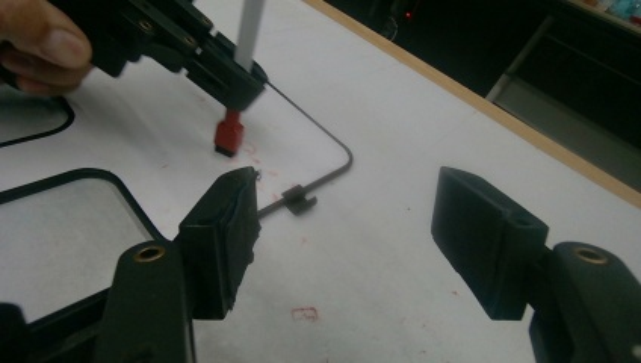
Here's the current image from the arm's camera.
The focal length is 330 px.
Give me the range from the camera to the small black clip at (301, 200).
22.1 centimeters
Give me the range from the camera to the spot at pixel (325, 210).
22.6 centimeters
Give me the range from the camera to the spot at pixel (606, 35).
99.8 centimeters
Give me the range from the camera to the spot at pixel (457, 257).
9.1 centimeters
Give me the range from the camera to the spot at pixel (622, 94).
122.5 centimeters
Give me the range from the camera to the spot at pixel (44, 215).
17.1 centimeters
